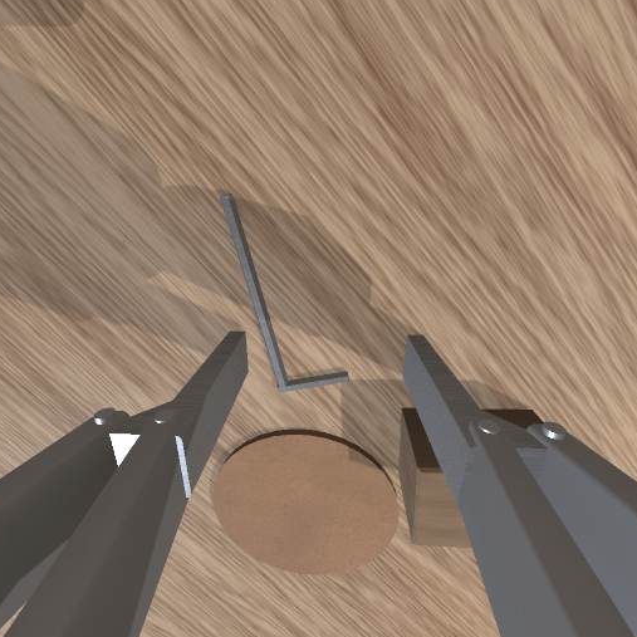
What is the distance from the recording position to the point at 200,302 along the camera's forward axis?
0.449ft

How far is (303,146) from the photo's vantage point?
113 millimetres

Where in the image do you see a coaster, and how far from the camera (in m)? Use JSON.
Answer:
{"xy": [305, 501], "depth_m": 0.166}

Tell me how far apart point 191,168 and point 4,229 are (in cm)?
8.8

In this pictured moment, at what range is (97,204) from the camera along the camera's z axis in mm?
126

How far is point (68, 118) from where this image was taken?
0.12 metres

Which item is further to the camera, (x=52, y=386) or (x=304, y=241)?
(x=52, y=386)

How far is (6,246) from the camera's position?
0.14 metres

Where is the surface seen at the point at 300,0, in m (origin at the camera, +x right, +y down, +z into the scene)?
(-0.006, -0.100, 0.099)

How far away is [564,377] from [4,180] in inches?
9.51

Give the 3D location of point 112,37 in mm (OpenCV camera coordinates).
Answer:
(-70, -95, 106)

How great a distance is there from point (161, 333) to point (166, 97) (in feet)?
0.30

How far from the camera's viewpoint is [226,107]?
0.364 feet

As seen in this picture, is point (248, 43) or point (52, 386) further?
point (52, 386)

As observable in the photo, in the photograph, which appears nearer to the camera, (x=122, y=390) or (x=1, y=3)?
(x=1, y=3)

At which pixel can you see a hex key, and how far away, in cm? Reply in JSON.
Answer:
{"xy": [263, 310], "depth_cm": 13.1}

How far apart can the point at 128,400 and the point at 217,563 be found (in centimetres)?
11.8

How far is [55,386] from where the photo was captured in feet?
0.52

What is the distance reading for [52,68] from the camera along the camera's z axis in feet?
0.36
